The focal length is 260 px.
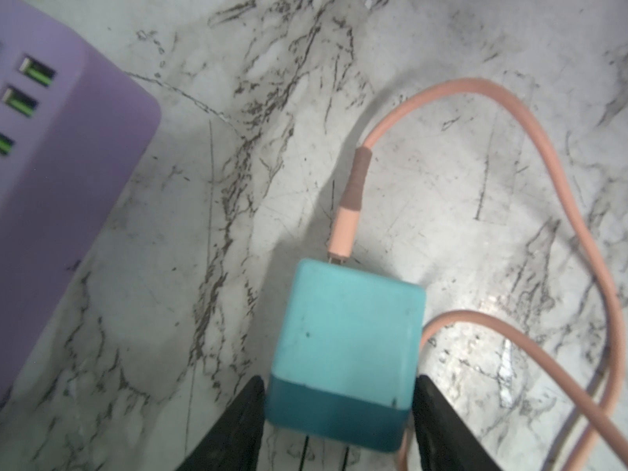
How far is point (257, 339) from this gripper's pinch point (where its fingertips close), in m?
0.033

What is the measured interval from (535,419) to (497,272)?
5.0cm

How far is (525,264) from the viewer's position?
92mm

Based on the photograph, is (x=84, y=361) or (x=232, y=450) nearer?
(x=232, y=450)

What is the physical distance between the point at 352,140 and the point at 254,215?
0.150 feet

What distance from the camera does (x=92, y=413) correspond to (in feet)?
0.330

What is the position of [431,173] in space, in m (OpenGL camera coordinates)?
(0.045, 0.022, -0.097)

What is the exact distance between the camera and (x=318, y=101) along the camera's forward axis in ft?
0.337

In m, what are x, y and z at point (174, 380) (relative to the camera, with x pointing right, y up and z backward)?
(-0.050, -0.049, -0.099)

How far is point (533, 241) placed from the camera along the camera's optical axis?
0.302ft

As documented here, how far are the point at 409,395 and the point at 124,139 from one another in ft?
0.387

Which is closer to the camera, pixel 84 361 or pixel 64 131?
pixel 64 131

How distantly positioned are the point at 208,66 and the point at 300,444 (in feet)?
0.448

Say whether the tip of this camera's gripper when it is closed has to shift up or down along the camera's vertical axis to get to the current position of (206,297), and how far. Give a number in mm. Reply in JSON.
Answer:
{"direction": "up", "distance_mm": 30}

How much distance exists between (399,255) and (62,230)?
4.47 inches

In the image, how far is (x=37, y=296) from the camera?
3.75 inches

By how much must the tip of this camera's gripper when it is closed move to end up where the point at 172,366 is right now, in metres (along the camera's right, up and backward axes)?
(-0.059, 0.007, -0.005)

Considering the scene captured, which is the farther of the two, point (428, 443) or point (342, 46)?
point (342, 46)

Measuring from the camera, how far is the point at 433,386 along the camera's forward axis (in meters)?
0.083

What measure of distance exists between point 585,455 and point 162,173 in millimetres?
181

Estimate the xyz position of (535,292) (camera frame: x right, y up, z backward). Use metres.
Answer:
(0.082, -0.020, -0.091)

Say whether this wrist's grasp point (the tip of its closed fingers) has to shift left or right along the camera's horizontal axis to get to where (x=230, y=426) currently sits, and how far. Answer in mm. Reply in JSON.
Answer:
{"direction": "left", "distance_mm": 30}

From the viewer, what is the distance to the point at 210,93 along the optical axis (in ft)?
0.349

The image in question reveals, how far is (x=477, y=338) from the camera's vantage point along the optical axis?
0.091 meters

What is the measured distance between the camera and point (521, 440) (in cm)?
8.7
